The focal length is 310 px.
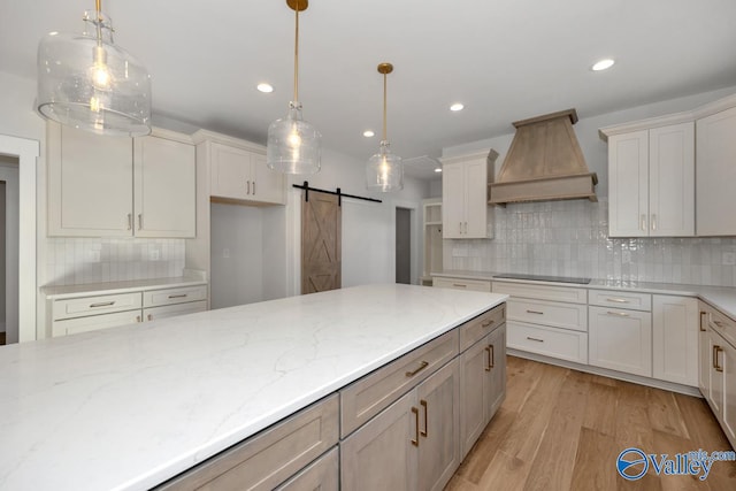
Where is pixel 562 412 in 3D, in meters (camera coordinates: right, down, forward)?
(1.48, 1.27, 2.37)

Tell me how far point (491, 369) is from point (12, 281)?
440 cm

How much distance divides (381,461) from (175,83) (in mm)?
3174

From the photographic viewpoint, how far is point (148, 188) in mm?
3033

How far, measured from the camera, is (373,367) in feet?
3.35

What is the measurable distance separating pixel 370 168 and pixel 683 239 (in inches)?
121

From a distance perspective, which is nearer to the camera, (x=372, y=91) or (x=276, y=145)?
(x=276, y=145)

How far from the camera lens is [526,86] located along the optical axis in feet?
9.05

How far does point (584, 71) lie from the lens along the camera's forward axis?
251cm

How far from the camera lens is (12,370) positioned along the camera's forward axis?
3.08ft

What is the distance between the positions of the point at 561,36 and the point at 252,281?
159 inches

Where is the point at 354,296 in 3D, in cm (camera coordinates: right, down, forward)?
(-9, 36, 221)

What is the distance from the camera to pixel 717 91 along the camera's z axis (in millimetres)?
2791

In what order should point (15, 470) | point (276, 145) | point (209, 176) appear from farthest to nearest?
1. point (209, 176)
2. point (276, 145)
3. point (15, 470)

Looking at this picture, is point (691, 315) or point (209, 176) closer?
point (691, 315)

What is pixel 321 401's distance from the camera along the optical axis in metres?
0.87

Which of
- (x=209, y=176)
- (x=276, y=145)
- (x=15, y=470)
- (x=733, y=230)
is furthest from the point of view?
(x=209, y=176)

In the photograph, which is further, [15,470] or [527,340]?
[527,340]

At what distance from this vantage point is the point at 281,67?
97.3 inches

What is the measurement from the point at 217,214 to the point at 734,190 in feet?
16.1

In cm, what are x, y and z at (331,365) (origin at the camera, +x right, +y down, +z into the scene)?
(-11, 38, 99)

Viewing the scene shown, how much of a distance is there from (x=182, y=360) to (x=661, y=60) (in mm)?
3585

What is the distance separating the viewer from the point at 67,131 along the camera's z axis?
102 inches
